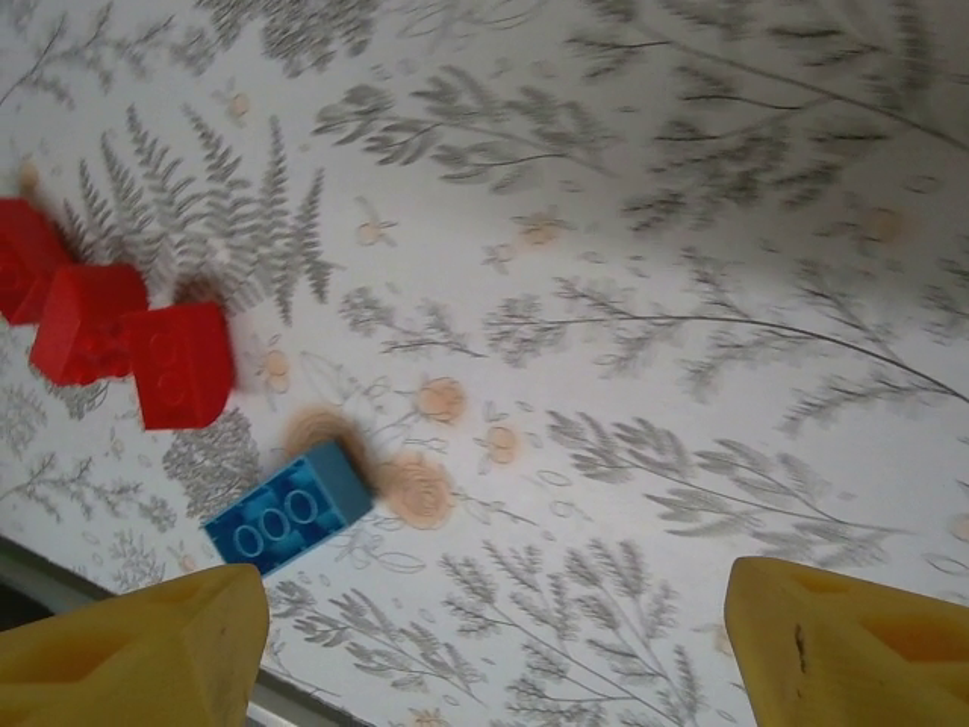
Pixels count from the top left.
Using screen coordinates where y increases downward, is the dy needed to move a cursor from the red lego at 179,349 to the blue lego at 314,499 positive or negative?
positive
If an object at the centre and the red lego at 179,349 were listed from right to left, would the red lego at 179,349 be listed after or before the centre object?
after
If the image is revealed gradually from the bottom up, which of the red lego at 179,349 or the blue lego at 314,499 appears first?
the blue lego
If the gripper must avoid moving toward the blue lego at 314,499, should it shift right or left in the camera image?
right
